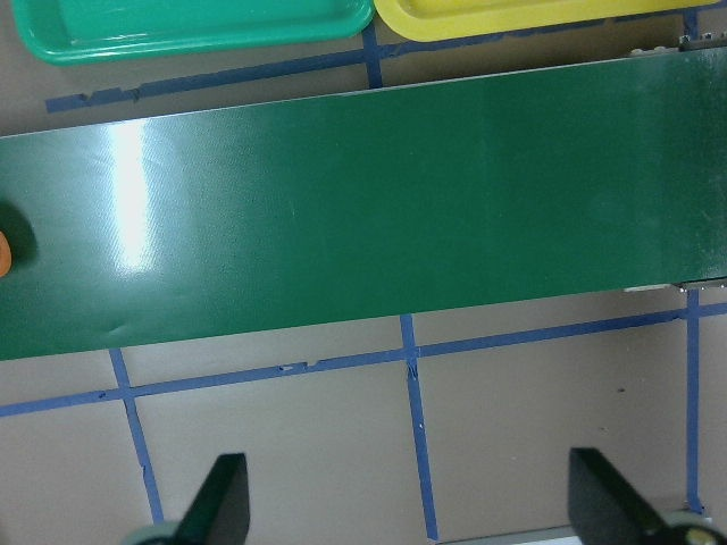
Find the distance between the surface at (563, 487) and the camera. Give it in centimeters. 47.6 cm
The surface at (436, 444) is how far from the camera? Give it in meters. 0.466 m
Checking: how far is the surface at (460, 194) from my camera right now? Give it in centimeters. 34.5 cm
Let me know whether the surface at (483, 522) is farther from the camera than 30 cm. Yes
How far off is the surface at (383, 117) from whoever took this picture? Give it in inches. 13.2 in
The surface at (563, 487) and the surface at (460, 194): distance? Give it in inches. 11.9 in
